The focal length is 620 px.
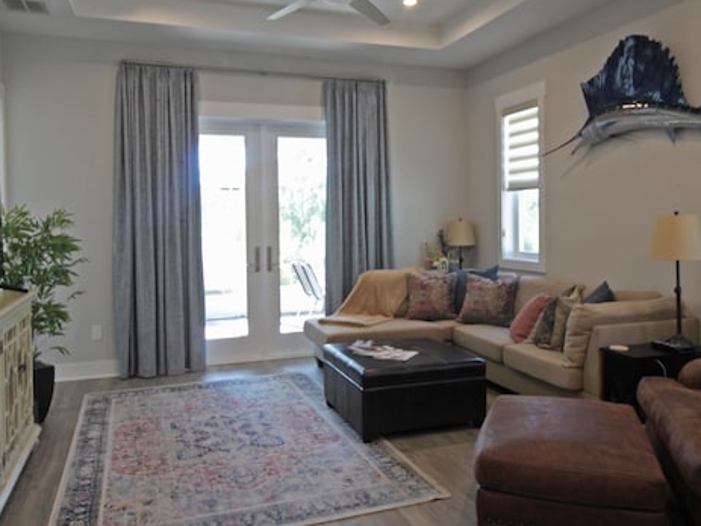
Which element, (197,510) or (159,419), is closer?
(197,510)

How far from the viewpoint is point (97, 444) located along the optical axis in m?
3.65

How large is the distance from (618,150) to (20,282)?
4.16m

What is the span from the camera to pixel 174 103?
5.25 m

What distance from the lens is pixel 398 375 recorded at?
3.64 meters

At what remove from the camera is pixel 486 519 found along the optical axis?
240 centimetres

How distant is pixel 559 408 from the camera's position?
2773mm

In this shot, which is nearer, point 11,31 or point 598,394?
point 598,394

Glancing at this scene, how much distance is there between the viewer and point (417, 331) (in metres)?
4.91

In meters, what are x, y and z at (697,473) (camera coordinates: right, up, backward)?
(1.22, -0.74, -2.18)

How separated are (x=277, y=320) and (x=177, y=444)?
7.75 feet

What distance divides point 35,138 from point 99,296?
1.38 metres

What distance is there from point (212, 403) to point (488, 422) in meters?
2.36

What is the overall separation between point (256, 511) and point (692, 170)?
323 cm

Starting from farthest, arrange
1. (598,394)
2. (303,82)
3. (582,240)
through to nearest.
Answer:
(303,82) > (582,240) > (598,394)

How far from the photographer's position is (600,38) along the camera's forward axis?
4484mm

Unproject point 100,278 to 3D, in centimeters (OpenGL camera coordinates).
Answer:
(-211, -13, -521)

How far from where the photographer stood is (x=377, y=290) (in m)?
5.52

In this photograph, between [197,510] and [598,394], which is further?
[598,394]

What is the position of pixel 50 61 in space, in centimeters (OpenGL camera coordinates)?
(-245, 165, -500)

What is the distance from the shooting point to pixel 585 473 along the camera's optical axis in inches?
88.7

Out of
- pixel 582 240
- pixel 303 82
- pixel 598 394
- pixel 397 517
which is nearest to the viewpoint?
pixel 397 517

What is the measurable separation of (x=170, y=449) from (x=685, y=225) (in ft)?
10.5
